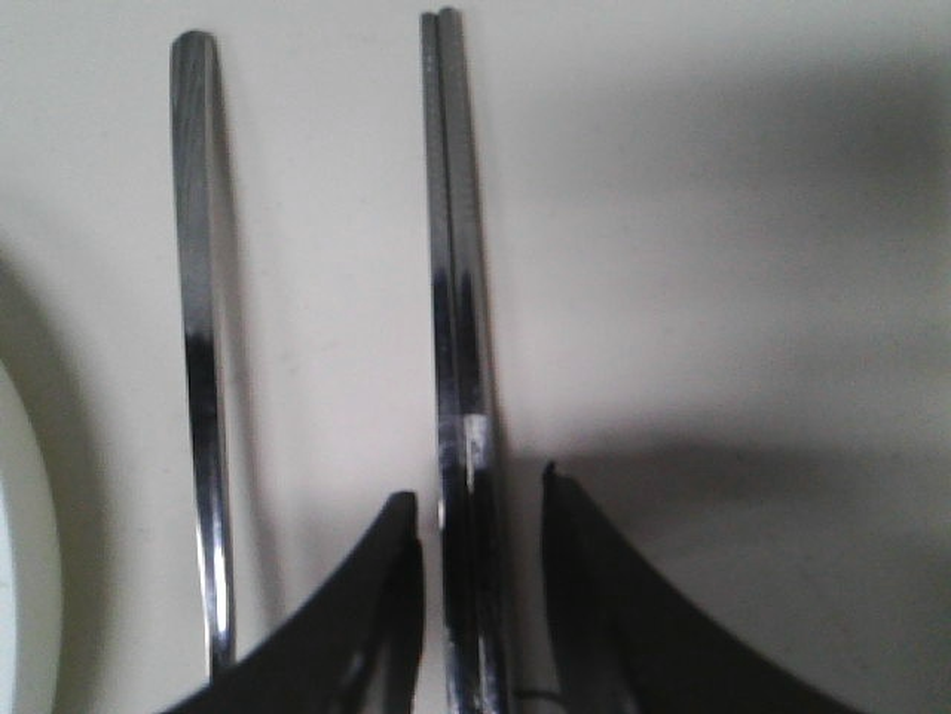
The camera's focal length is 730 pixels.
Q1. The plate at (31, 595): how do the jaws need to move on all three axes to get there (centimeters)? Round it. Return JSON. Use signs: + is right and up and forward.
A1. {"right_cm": -9, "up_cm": -2, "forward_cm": 2}

